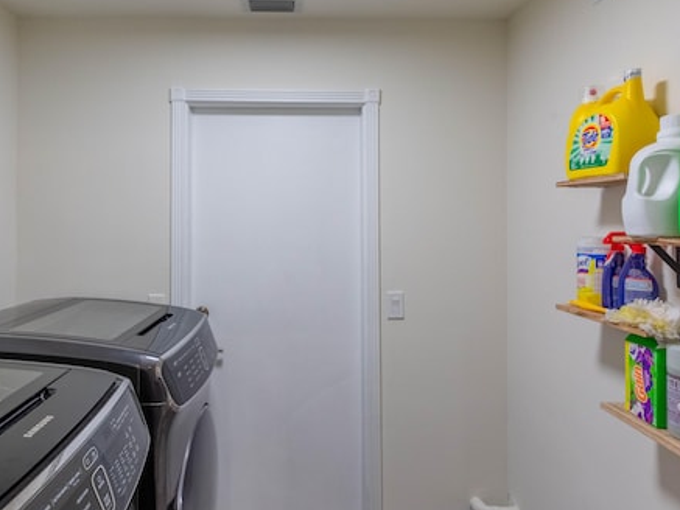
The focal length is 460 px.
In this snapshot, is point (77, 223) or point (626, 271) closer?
point (626, 271)

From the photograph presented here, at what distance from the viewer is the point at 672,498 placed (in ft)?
4.14

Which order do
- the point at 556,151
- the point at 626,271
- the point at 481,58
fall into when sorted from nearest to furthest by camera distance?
the point at 626,271
the point at 556,151
the point at 481,58

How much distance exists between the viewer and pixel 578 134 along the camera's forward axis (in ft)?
4.51

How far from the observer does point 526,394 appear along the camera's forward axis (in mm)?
1960

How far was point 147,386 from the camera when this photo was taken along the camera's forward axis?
1.05 m

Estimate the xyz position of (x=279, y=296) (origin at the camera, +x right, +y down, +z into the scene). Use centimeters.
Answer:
(-28, 18, 207)

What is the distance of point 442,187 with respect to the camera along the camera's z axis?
2.04 m

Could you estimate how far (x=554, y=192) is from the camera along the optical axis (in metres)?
1.71

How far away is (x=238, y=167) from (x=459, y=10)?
113 centimetres

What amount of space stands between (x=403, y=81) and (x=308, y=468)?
1.75 m

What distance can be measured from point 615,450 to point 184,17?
220cm

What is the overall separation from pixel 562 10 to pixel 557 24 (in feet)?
0.15

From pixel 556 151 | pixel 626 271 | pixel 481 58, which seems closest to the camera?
pixel 626 271

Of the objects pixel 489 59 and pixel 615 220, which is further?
pixel 489 59

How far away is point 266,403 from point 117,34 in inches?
67.4

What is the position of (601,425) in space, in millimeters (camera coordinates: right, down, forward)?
(802, 522, 1527)

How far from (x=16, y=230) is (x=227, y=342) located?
3.33 feet

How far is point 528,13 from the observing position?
1.86 meters

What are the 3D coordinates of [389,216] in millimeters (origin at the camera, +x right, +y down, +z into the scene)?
(210, -169, 2024)

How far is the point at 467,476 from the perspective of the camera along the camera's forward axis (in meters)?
2.11

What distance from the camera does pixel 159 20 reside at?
1.87 metres

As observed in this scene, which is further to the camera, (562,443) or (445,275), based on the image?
(445,275)
